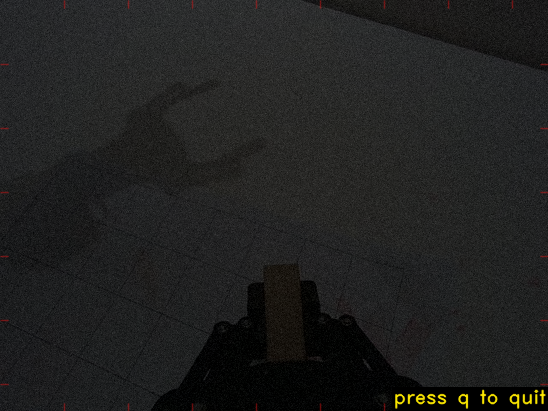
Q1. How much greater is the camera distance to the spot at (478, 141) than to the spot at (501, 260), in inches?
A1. 1.6 in

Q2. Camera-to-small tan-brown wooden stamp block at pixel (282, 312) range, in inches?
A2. 5.9 in

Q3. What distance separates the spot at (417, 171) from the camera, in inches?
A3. 9.9 in

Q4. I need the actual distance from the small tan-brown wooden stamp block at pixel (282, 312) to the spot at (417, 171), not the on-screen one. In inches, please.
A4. 6.4 in

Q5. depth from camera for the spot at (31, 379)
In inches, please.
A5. 7.9 in

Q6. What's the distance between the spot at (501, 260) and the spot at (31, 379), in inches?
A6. 11.9 in

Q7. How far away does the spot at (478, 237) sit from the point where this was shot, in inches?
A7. 8.9 in

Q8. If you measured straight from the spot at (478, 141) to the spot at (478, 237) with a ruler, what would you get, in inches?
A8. 3.1 in

